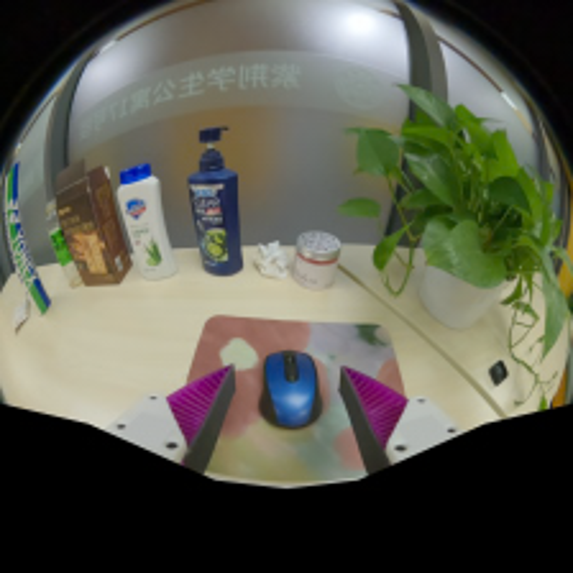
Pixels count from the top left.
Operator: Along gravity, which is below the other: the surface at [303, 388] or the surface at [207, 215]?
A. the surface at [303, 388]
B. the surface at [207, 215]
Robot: A
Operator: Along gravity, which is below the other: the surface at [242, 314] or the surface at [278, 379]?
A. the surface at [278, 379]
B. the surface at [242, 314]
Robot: B
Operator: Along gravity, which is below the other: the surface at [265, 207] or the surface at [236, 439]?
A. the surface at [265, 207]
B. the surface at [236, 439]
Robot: B
